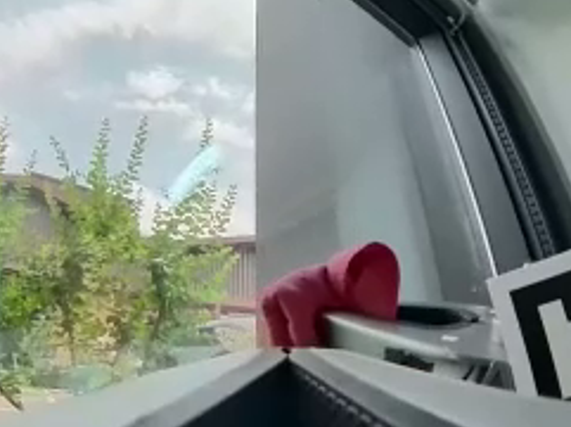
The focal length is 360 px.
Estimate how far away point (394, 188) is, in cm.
74.1
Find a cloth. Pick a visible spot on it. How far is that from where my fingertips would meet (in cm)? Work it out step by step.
Where the fingertips would meet: pixel (305, 332), depth ≈ 11.0 cm
Cloth: pixel (358, 281), depth ≈ 21.6 cm
Ahead = object depth - fingertip depth = 21.6 - 11.0 = 10.6 cm
Right of the fingertips ≈ 4.1 cm
Down from the fingertips ≈ 1.8 cm
Total distance = √(ahead² + right² + down²) = √(10.6² + 4.1² + 1.8²) = 11.5 cm
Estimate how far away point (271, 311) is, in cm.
21.0
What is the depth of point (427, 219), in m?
0.634
